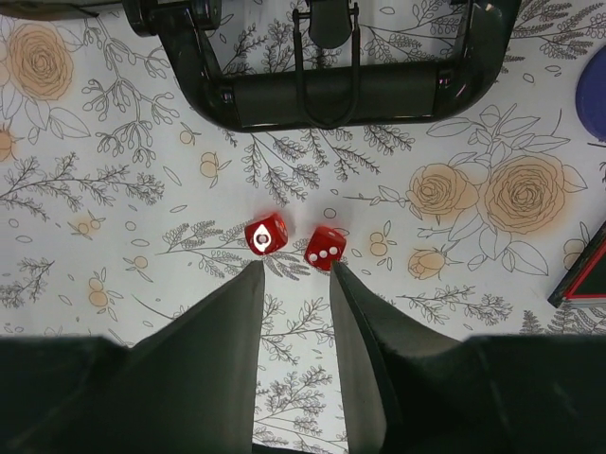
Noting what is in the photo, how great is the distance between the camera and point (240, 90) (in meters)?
0.165

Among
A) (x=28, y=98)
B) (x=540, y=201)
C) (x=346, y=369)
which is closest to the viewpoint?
(x=346, y=369)

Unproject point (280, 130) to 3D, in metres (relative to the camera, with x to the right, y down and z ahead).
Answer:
(-0.011, -0.050, 0.189)

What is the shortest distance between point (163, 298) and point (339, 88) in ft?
0.525

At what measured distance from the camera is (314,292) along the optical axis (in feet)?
0.692

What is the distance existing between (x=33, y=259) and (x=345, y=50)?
8.87 inches

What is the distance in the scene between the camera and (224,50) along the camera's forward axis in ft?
0.598

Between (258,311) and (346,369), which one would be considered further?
(258,311)

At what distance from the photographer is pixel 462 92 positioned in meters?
0.153

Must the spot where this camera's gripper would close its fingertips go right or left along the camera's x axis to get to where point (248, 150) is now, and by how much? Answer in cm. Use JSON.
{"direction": "left", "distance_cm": 2.6}

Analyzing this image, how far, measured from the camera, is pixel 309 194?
0.196 meters

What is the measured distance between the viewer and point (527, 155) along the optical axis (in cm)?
17.5

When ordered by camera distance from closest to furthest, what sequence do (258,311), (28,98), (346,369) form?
(346,369)
(258,311)
(28,98)

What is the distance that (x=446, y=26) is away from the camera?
164 millimetres

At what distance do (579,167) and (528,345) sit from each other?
0.598 ft

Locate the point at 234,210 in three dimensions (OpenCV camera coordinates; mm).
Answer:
(-37, -10, 205)

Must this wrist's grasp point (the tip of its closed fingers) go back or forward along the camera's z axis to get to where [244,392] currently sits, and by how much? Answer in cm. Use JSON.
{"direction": "back", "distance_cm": 4.9}

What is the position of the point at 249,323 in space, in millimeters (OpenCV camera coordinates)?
(-15, 28, 107)

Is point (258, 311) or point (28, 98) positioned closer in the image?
point (258, 311)

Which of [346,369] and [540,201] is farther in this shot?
[540,201]

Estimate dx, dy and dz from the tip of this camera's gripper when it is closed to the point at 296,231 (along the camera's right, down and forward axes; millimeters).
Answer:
(0, -16, 53)

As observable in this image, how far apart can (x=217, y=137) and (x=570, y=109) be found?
0.555ft

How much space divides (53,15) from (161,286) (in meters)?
0.150

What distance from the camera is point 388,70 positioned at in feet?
0.507

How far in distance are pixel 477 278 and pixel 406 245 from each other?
4.1 cm

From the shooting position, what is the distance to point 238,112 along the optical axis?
170mm

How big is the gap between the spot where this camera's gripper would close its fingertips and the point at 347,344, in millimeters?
52
